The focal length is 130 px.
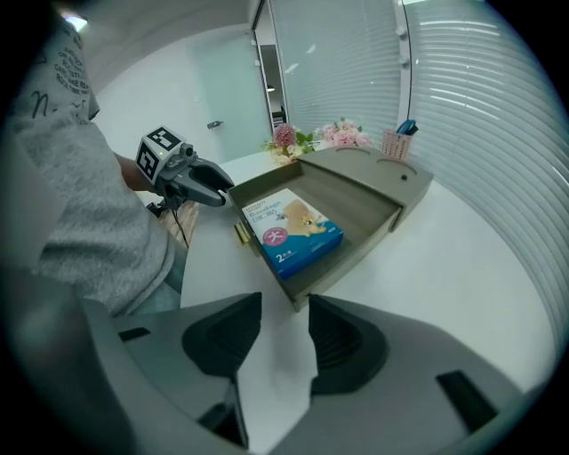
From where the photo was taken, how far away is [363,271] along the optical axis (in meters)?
0.131

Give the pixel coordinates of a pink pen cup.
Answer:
(401,140)

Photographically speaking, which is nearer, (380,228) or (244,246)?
(380,228)

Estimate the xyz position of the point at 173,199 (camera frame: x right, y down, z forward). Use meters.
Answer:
(-0.241, -0.059, 0.229)

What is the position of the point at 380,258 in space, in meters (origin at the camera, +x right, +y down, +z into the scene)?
(0.110, 0.036, 0.138)

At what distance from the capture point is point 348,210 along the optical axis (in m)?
0.177

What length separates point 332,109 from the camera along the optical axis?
1.775 feet

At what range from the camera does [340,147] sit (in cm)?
30.3

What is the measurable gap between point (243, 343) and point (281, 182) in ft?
0.879

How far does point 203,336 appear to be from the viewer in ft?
0.128

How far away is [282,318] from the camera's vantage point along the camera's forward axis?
111 millimetres

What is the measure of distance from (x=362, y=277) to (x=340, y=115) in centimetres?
74.9

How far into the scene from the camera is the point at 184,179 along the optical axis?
0.197 m

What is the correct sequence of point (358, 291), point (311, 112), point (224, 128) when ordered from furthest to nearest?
1. point (224, 128)
2. point (311, 112)
3. point (358, 291)

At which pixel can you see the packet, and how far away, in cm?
[291, 232], 14.6 cm

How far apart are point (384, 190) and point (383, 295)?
0.128 m

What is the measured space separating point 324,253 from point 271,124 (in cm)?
228.8

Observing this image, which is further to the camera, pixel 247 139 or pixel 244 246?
pixel 247 139

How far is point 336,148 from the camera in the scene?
0.294 metres
